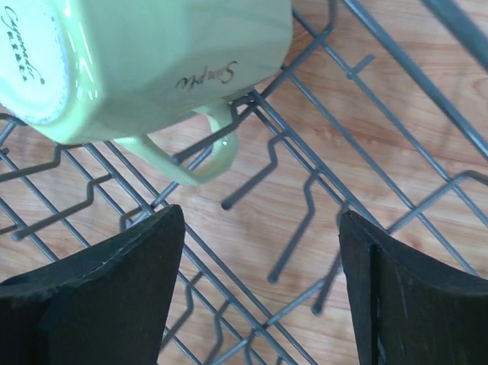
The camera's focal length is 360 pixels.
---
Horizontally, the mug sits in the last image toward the left.
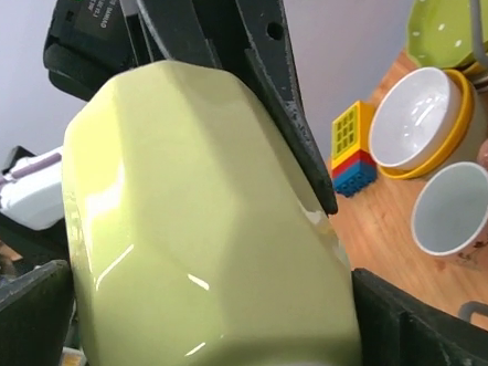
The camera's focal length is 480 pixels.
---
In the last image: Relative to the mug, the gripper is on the left.
